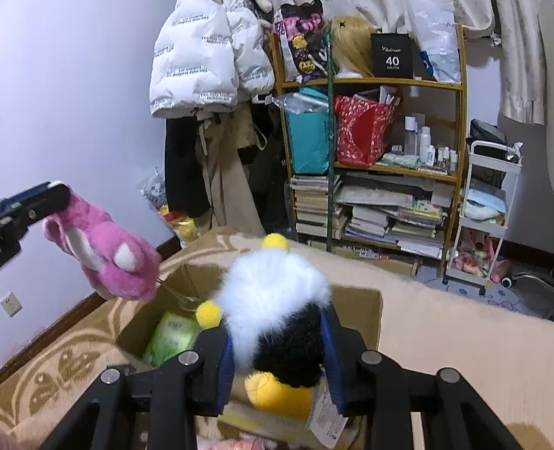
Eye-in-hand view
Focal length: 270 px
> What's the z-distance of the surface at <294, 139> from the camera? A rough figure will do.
approx. 0.97 metres
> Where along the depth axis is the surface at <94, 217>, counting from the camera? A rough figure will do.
approx. 0.16 metres
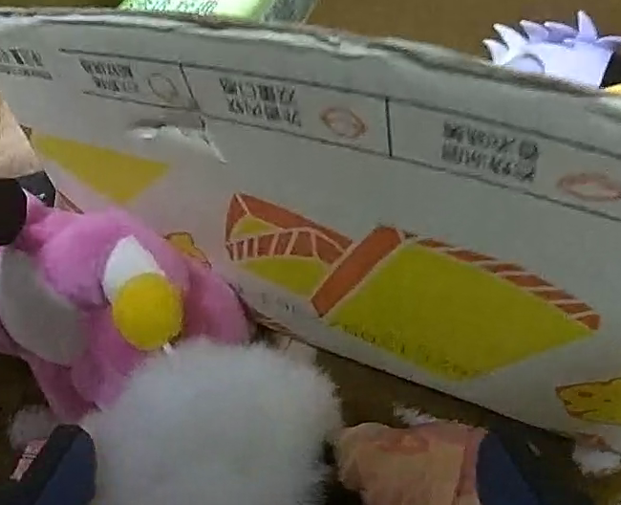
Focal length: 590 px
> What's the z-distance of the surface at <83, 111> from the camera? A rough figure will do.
approx. 0.14 metres
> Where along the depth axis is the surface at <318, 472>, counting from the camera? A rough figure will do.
approx. 0.10 metres
